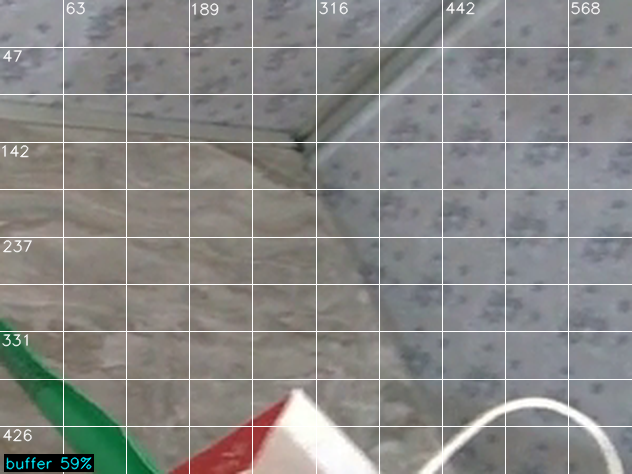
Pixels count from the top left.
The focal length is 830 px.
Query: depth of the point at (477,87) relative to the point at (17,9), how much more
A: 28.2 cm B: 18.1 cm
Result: A: 28.2 cm
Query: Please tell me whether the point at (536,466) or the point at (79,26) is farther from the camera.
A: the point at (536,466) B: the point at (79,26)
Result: A: the point at (536,466)
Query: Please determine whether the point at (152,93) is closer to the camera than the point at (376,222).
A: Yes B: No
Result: A: Yes
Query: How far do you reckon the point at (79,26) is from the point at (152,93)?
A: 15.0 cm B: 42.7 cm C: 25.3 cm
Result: A: 15.0 cm
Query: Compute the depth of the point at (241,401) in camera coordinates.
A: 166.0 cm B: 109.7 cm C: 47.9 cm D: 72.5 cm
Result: D: 72.5 cm
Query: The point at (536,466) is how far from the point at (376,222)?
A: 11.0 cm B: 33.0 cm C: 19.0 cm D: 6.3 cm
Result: B: 33.0 cm
